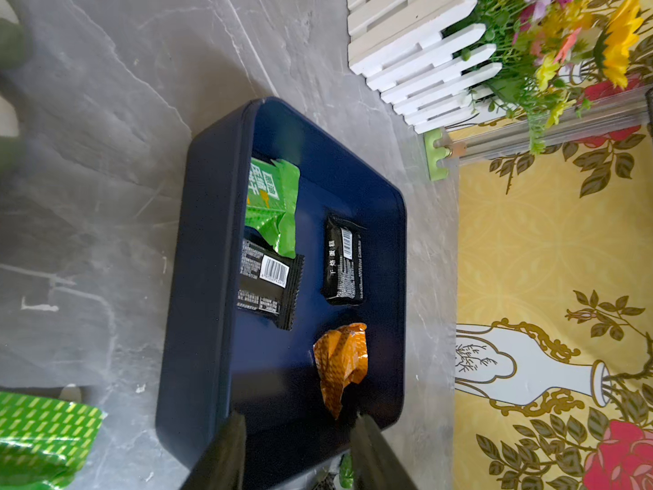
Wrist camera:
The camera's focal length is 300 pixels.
How far should the end effector advance along its axis to be level with the navy storage box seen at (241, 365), in millimetres? Roughly is fine.
In the pointing direction, the distance still to close between the jaws and the navy storage box is 91 mm.
Robot self-check: advance 100 mm in gripper direction; still short of the black packet seen at (343, 246)?
Yep.
The gripper must shift which way to line up with the black packet seen at (343, 246), left or right?
Measured against the claw, the black packet seen at (343, 246) lies right.
What's the left-right separation from the fingertips to the navy storage box, in millimetres? Roughly is fine.
To line the gripper up with the navy storage box, it needs to move 35 mm left.
